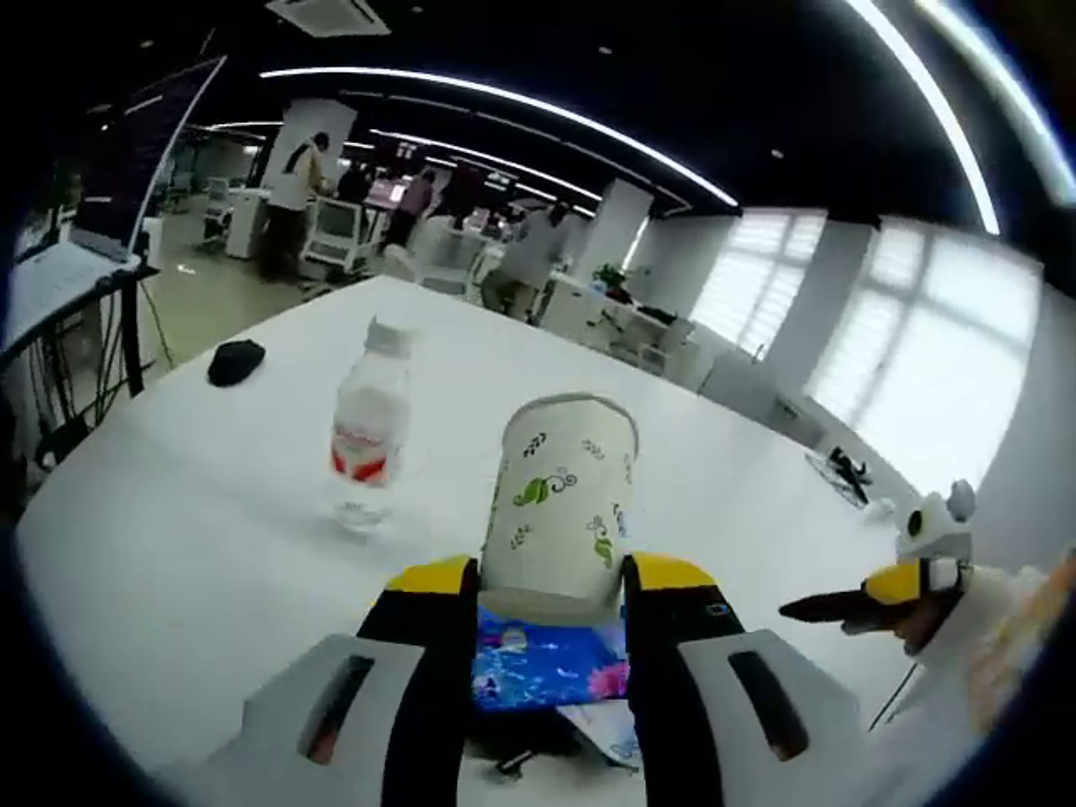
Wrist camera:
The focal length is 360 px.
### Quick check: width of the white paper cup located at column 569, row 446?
Around 1.8 in

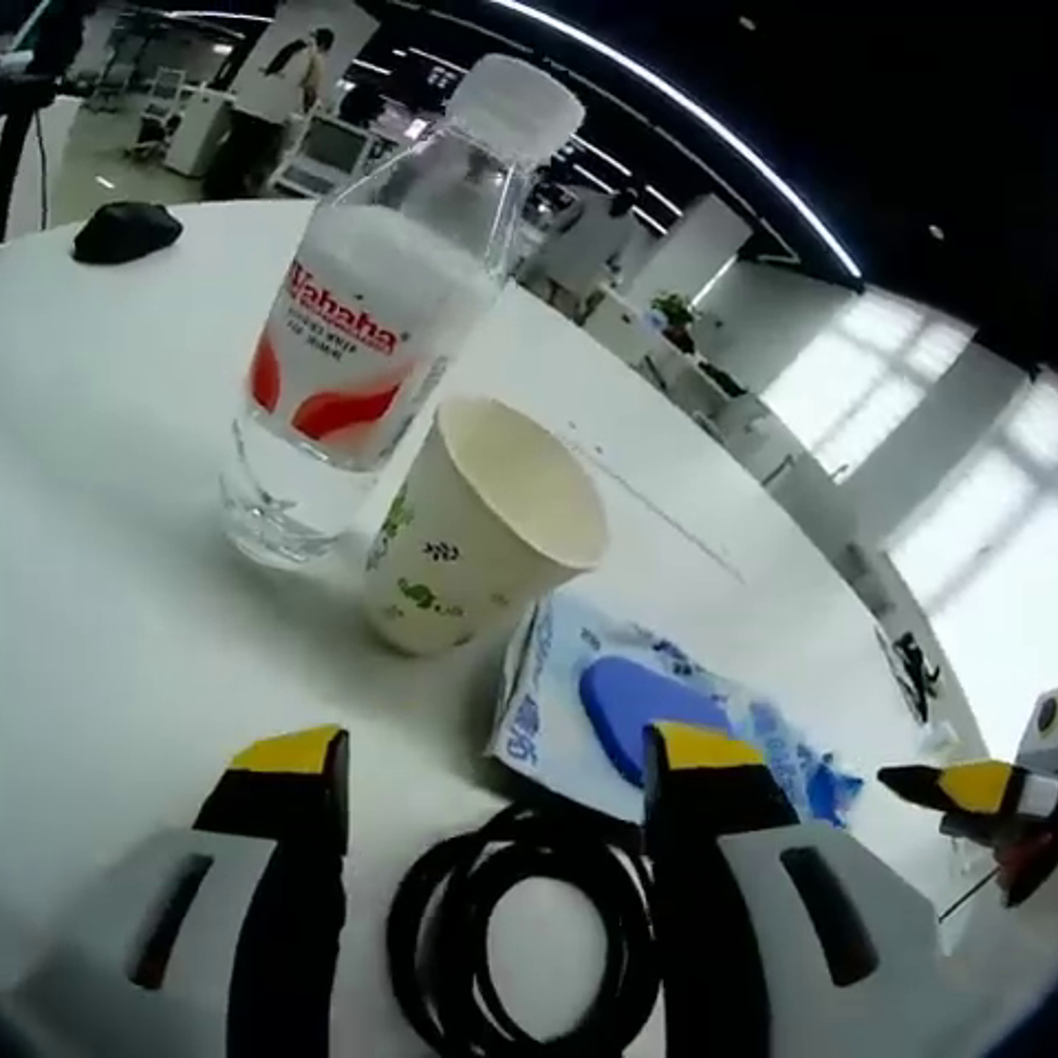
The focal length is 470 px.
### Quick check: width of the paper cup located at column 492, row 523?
Around 2.3 in

